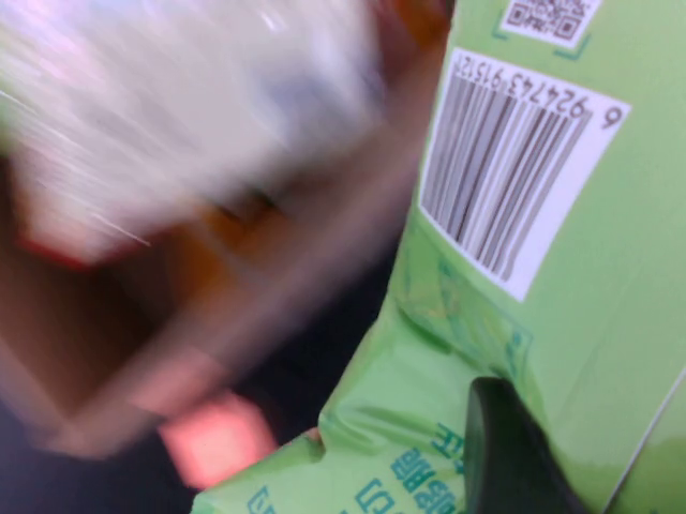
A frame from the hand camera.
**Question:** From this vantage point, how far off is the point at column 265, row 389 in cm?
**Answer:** 40.8

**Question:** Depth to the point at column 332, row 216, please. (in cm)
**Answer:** 24.7

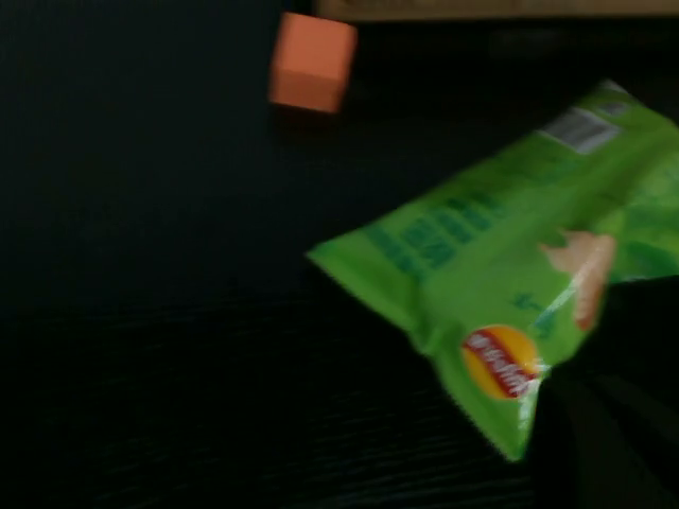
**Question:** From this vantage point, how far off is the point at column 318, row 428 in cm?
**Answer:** 31.4

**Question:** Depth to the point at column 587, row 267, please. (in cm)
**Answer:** 30.5

